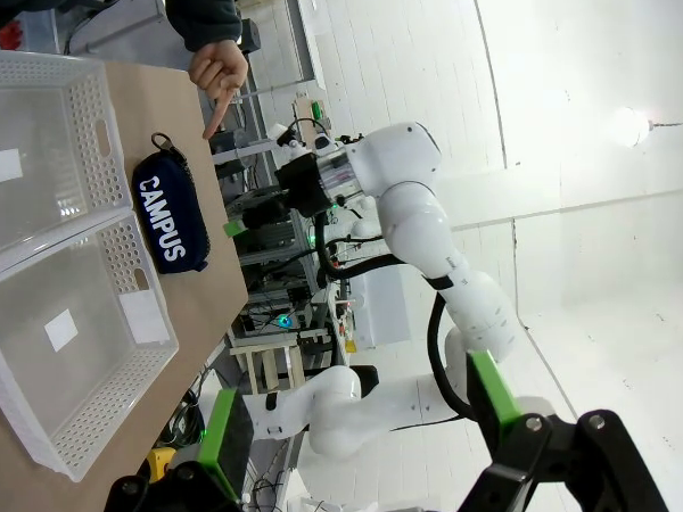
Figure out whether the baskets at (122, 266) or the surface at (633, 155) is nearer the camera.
baskets at (122, 266)
